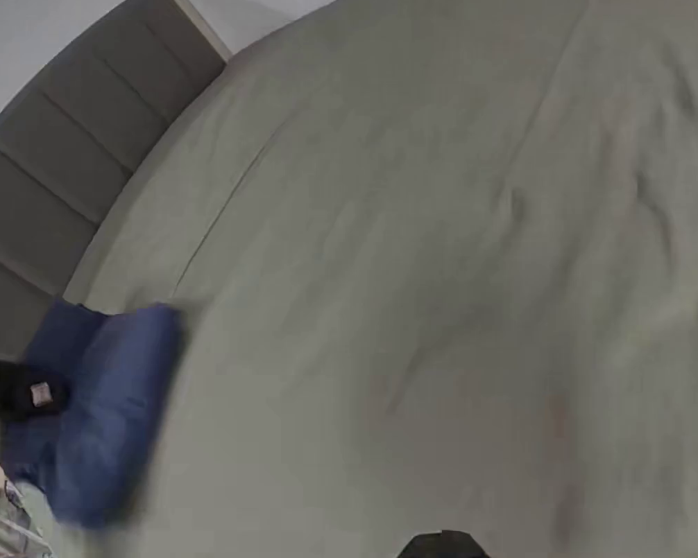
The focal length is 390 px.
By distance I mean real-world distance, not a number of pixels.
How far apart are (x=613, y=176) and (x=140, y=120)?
3.194 feet

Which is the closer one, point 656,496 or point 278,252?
point 656,496

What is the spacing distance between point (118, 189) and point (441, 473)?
0.901 m

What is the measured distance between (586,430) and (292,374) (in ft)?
0.503

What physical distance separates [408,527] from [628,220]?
0.587 feet

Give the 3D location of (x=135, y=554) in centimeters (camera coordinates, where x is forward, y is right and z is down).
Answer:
(21.5, -16.9, 18.1)

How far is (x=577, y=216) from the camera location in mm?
178

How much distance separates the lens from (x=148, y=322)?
30.3cm

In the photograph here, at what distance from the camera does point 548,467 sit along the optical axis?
122 millimetres

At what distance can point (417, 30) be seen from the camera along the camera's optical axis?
1.445ft

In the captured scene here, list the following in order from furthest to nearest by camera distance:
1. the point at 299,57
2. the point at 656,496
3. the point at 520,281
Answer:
the point at 299,57 → the point at 520,281 → the point at 656,496

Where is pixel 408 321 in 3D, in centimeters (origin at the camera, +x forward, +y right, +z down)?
(19.4, 2.9, 2.1)

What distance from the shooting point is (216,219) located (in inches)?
14.91

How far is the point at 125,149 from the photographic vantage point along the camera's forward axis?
80.8cm

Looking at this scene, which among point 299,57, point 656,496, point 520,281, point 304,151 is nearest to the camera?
point 656,496

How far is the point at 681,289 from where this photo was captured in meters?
0.130

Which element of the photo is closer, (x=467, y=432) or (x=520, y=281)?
(x=467, y=432)

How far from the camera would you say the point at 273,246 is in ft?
0.966

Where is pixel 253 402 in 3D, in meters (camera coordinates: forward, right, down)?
(0.221, -0.058, 0.069)

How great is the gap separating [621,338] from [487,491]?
0.280 ft

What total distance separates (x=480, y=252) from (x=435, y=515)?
5.08 inches

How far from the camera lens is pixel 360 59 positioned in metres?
0.450

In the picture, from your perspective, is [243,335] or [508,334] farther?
[243,335]
